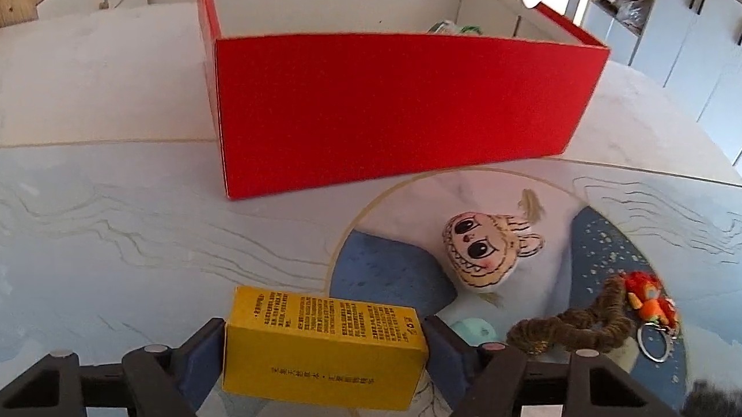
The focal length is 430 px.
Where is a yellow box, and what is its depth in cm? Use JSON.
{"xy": [292, 347], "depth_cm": 12.6}
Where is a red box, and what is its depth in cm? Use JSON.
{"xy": [330, 82], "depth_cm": 21.5}
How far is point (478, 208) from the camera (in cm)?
27.7
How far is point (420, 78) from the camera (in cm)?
22.7
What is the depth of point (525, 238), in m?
0.22
